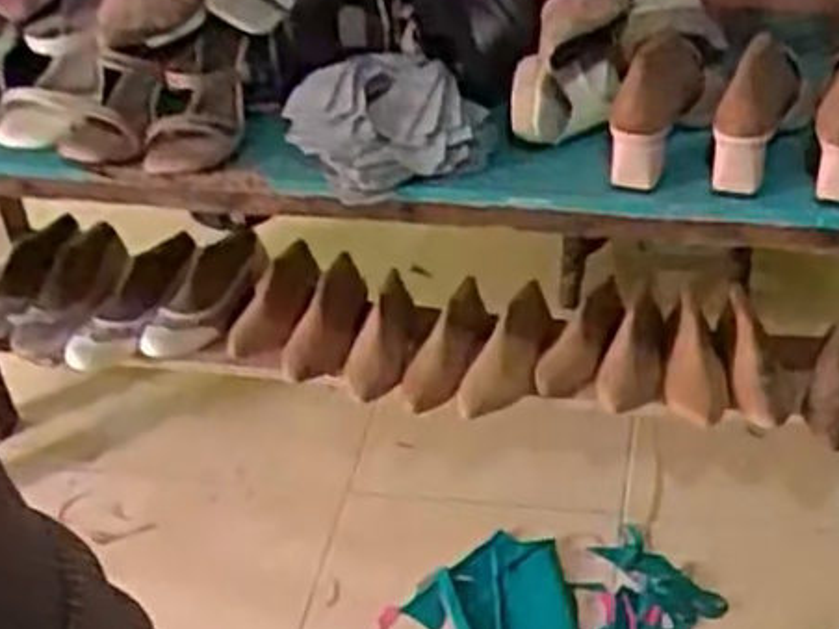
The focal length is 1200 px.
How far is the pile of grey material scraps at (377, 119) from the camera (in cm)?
122.8
